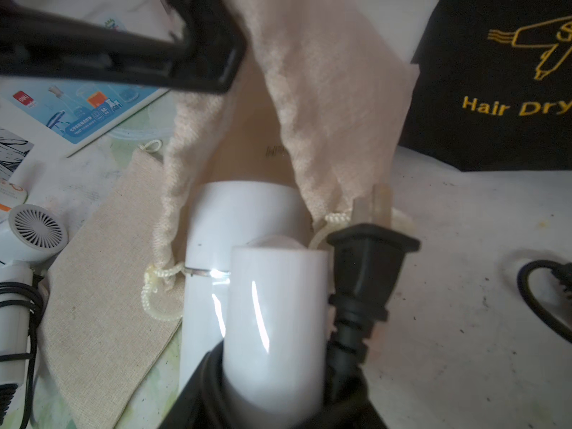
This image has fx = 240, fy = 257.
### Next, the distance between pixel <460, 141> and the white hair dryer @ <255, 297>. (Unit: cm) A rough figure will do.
22

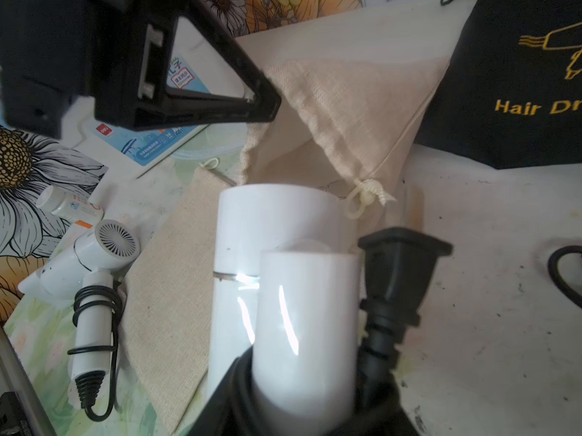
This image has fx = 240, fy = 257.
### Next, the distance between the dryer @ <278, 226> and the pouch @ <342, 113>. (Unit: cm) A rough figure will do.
9

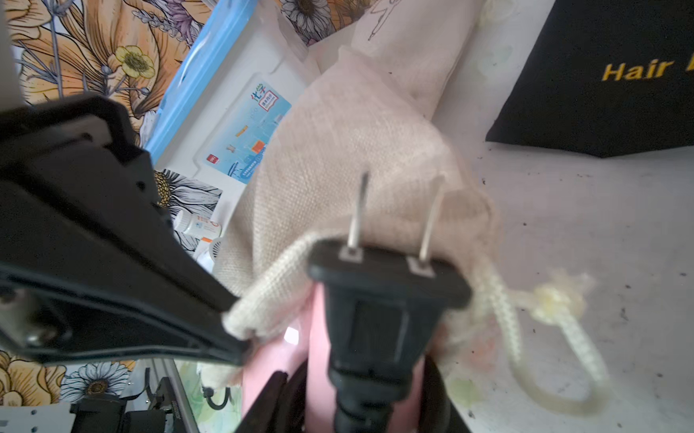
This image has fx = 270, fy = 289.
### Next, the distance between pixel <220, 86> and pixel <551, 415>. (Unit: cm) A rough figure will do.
48

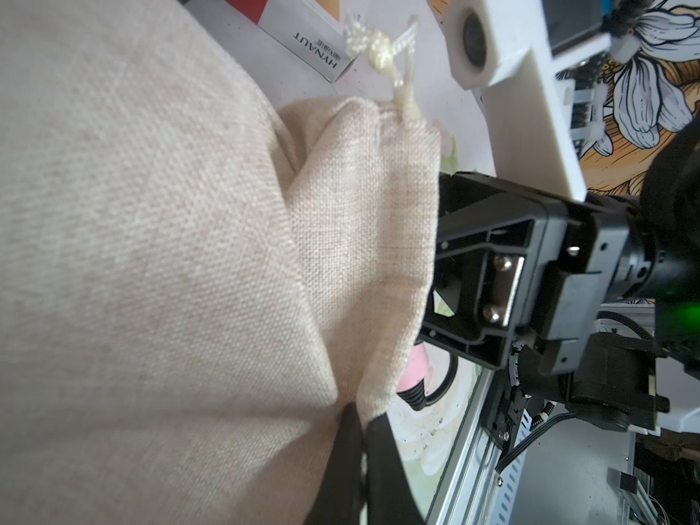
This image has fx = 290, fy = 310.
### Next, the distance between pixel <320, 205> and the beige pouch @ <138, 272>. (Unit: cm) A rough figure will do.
4

